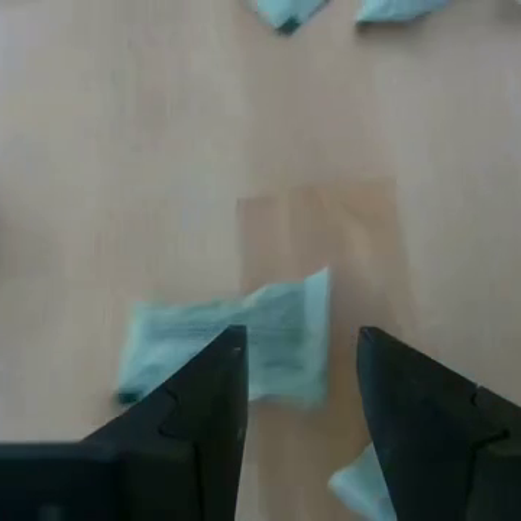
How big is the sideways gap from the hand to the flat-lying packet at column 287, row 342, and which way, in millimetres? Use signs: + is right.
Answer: -4
